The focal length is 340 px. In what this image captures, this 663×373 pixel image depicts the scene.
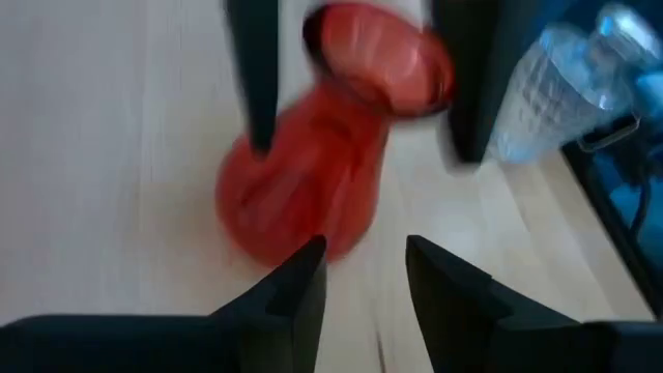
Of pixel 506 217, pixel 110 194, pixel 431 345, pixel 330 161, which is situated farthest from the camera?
pixel 506 217

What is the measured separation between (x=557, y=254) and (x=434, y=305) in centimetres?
20.1

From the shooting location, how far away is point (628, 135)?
262 millimetres

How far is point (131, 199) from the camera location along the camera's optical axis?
141 millimetres

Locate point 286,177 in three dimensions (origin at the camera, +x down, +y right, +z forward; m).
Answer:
(-0.004, -0.017, 0.116)

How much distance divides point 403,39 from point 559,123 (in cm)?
18.8

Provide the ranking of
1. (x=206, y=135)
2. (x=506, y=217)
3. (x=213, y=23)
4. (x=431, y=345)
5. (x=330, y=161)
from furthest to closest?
(x=506, y=217) → (x=213, y=23) → (x=206, y=135) → (x=330, y=161) → (x=431, y=345)

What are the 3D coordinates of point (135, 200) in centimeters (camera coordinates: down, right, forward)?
(0.4, -8.5, 14.1)

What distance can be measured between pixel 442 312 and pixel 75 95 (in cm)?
17.7

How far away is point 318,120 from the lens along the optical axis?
0.104 meters

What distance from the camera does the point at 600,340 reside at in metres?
0.038

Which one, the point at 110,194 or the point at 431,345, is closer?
the point at 431,345

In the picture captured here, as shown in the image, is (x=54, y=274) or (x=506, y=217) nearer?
(x=54, y=274)

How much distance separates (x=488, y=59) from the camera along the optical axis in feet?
0.277

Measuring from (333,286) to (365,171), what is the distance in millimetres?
69

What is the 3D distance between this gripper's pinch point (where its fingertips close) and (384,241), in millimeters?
73

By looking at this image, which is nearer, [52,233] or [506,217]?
[52,233]

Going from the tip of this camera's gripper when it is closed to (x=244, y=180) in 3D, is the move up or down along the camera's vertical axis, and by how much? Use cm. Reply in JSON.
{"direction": "up", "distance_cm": 2.3}

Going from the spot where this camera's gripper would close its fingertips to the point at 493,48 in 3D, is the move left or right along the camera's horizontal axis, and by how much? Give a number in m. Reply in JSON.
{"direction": "right", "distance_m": 0.030}

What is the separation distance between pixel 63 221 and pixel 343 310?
4.73 inches

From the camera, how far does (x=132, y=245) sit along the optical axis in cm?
13.3

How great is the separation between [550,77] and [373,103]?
18.3 cm

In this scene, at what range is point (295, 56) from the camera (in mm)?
219

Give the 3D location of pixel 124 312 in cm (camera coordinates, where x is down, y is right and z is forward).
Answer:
(4.5, -7.7, 12.2)

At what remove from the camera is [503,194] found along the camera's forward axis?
9.40 inches

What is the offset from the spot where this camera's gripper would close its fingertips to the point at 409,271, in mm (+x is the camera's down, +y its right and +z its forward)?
(5, 12, -10)

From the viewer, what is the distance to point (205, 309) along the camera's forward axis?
0.437 ft
